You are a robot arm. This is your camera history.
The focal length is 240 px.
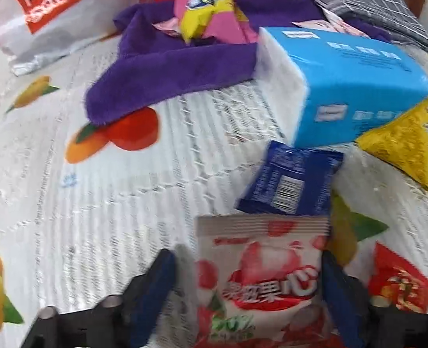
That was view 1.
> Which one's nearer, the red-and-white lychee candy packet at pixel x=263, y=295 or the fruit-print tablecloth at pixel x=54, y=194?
the red-and-white lychee candy packet
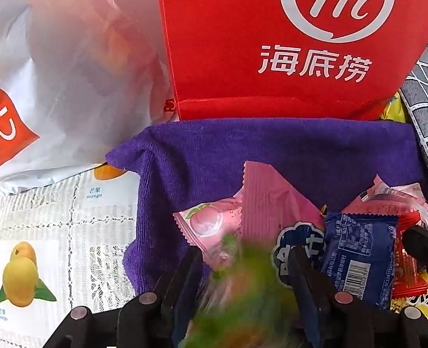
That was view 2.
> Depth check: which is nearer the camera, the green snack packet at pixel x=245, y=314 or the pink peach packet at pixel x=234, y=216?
the green snack packet
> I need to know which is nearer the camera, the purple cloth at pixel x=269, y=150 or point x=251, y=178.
point x=251, y=178
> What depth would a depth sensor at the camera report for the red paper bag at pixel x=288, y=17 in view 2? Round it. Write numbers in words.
thirteen centimetres
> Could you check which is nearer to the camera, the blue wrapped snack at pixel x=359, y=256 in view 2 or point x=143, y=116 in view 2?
the blue wrapped snack at pixel x=359, y=256 in view 2
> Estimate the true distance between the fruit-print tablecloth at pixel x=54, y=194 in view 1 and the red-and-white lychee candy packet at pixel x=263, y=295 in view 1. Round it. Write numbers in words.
fifteen centimetres
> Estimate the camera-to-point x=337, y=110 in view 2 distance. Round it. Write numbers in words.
twenty-one centimetres
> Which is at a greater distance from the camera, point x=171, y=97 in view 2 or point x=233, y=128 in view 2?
point x=171, y=97 in view 2
